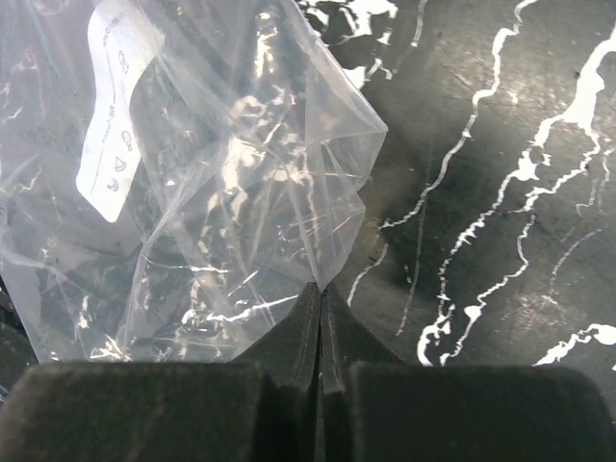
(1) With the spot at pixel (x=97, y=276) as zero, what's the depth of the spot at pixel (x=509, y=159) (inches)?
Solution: Roughly -4.2 inches
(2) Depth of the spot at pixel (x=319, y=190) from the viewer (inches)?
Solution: Roughly 8.2 inches
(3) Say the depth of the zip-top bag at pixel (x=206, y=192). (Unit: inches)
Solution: Roughly 9.2 inches
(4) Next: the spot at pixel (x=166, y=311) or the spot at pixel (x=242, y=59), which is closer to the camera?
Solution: The spot at pixel (x=242, y=59)
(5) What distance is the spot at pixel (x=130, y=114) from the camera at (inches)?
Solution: Roughly 9.4 inches
